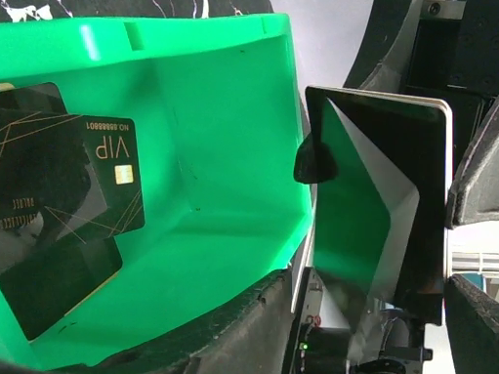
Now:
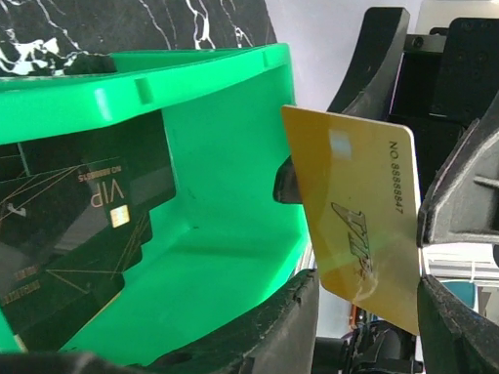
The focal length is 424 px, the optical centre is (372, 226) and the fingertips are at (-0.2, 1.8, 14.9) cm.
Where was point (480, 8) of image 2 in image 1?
out of view
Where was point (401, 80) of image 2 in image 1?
[417, 49]
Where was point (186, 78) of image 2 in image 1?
[179, 31]
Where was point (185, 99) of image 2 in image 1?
[179, 52]
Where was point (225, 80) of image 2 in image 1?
[222, 41]
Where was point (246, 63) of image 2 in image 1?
[244, 27]
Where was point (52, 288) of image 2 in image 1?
[49, 255]
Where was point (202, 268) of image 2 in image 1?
[204, 246]
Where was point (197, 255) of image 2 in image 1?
[200, 235]
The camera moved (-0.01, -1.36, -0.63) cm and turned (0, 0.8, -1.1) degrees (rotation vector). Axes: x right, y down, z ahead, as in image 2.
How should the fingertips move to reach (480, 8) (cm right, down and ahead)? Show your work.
Match in image 1: out of view, so can't triangulate
Depth ≈ 21.8 cm
Right of the camera ≈ 5.6 cm
Down from the camera ≈ -11.4 cm
Offset = (right, down, depth) − fingertips = (5.6, -11.4, 21.8) − (-0.2, 1.8, 14.9) = (5.8, -13.2, 6.9) cm
Would the fingertips close on that exact spot? no
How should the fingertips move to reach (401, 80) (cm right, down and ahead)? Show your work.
Match in image 1: (417, 49)
Lens distortion: small
Corrected for the turn = (417, 49) rotated by (0, -0.8, 1.1) degrees = (414, 50)
Disparity in y = 50 − 80 = -30 px
Pixels from centre = 50 − 226 = -176 px
Depth = (focal length × move down − pixels from centre × move ahead) / disparity = (424 × (-1.36) − (-176) × (-0.63)) / (-30) = (-576.64 − 110.88) / (-30) = -687.52 / (-30) = 22.9 cm
Right of the camera = (x − centre x) × depth / focal length = (401 − 372) × 22.9 / 424 = 1.6 cm
Down from the camera = (y − centre y) × depth / focal length = (80 − 226) × 22.9 / 424 = -7.9 cm
Offset = (right, down, depth) − fingertips = (1.6, -7.9, 22.9) − (-0.2, 1.8, 14.9) = (1.8, -9.7, 8.0) cm
Would the fingertips close on that exact spot? no
